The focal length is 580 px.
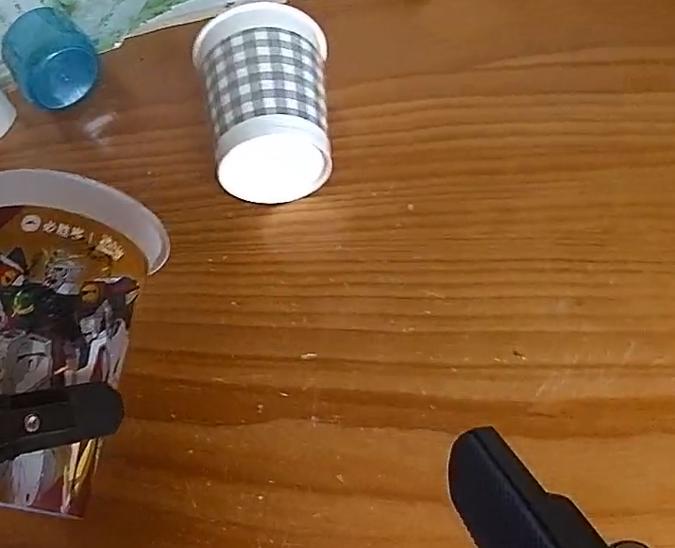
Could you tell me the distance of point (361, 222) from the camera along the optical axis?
0.272 metres

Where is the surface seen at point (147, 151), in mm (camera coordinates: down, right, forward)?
(-78, -118, 350)

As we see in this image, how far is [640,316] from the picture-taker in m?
0.210

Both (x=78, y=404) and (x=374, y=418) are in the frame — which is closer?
(x=78, y=404)

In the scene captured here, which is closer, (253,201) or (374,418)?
(374,418)

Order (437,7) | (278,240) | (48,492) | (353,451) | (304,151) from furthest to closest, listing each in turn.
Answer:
(437,7) > (278,240) > (304,151) > (353,451) > (48,492)

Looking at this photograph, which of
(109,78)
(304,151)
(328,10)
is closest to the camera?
(304,151)

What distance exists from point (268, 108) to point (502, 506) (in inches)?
7.95

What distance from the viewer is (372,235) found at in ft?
0.876

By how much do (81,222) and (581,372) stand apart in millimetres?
192

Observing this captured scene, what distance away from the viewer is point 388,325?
241 millimetres

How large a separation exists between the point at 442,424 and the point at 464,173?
0.119 m

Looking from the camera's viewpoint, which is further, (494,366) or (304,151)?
(304,151)

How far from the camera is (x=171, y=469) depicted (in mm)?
232

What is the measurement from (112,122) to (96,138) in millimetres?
17

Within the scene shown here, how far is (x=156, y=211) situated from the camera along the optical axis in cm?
31.8

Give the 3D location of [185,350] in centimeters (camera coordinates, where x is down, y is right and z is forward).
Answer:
(3.6, -7.0, 26.2)

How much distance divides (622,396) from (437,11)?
254mm

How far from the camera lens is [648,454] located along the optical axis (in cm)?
18.4

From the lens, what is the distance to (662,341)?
0.202m

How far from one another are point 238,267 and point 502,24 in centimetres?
21.2

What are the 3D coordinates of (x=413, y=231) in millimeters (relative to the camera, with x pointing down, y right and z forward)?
(-19, 35, 262)

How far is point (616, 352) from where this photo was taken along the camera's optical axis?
20.7 cm
